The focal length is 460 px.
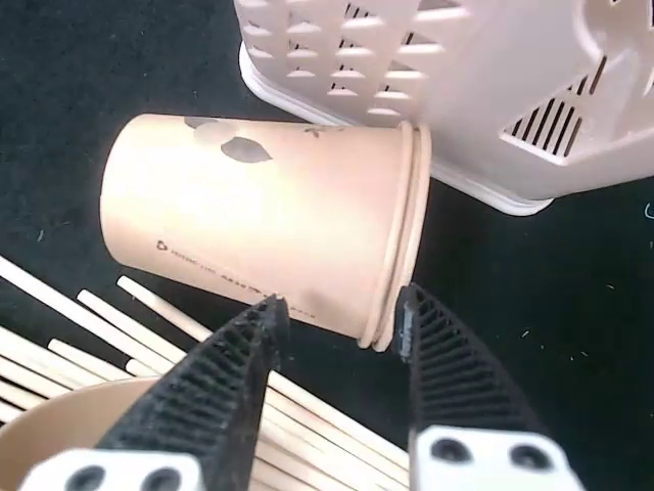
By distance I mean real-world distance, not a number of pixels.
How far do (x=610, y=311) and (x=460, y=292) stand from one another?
0.210 feet

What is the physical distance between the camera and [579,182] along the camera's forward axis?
0.148 m

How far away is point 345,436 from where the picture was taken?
18.0 cm

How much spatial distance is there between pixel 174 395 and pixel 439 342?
0.059m

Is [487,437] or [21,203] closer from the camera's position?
[487,437]

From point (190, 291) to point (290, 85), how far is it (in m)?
0.087

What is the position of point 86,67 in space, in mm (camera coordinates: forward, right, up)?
(180, -91, 66)

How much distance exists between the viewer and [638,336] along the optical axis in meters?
0.194

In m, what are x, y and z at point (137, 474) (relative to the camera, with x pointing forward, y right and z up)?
(0.074, -0.029, -0.037)

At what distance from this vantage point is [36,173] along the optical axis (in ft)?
0.582

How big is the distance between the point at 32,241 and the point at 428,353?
0.154 m

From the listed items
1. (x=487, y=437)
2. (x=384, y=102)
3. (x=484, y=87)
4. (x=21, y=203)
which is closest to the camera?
(x=487, y=437)

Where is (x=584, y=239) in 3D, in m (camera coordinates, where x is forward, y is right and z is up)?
(0.193, 0.109, 0.000)

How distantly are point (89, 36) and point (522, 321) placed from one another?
20.5cm

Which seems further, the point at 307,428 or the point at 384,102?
the point at 307,428

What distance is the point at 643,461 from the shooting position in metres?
0.192

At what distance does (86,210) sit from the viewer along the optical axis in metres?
0.178

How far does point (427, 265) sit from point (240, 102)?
0.099 m

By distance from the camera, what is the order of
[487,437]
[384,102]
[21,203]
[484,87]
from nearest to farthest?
[487,437] < [484,87] < [384,102] < [21,203]

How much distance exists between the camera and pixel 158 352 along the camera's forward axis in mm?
174

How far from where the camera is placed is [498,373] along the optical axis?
9.7 centimetres

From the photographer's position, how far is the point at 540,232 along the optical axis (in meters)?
0.192
